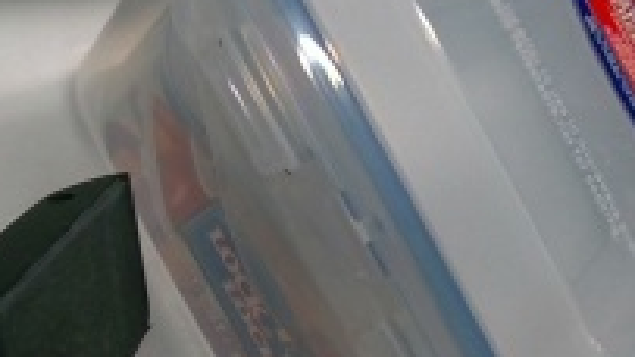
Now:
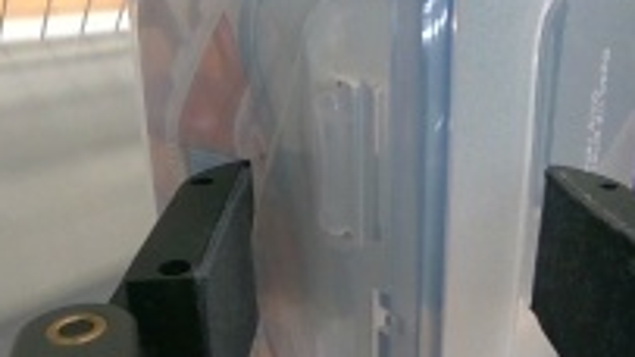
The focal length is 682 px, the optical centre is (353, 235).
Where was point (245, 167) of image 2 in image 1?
moved
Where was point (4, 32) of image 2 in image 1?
out of view
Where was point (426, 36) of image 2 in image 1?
moved
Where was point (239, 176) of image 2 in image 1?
moved
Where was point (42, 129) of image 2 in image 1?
out of view
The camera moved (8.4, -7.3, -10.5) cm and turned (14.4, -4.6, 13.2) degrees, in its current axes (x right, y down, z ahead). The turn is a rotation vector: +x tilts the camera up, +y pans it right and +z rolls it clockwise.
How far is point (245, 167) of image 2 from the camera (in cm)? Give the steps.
In image 1: it moved, so can't triangulate
Depth ≈ 12.3 cm
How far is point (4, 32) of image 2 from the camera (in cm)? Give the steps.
In image 1: out of view, so can't triangulate
Depth ≈ 37.5 cm
